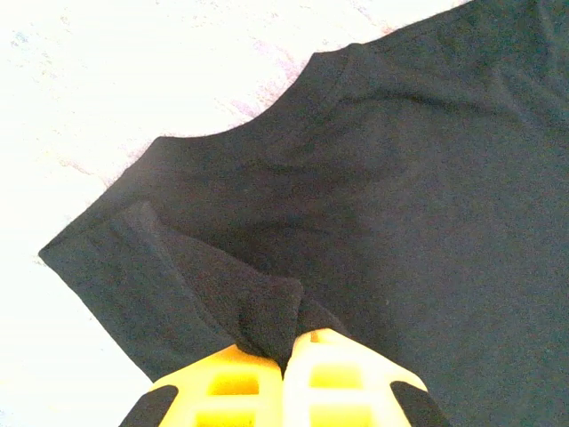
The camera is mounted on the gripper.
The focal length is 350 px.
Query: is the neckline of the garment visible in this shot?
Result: Yes, the neckline is visible.
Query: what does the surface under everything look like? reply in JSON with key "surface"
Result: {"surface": "whitish, with faint pinkish and purplish mottling"}
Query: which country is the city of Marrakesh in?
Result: Morocco
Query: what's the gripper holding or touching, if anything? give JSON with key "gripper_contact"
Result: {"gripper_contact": "a fold of black fabric"}
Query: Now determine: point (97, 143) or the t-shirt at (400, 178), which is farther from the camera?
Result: The t-shirt at (400, 178) lies farther out.
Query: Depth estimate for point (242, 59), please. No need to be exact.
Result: Looks like 242 millimeters.
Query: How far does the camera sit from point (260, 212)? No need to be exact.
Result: Close to 240 millimeters.
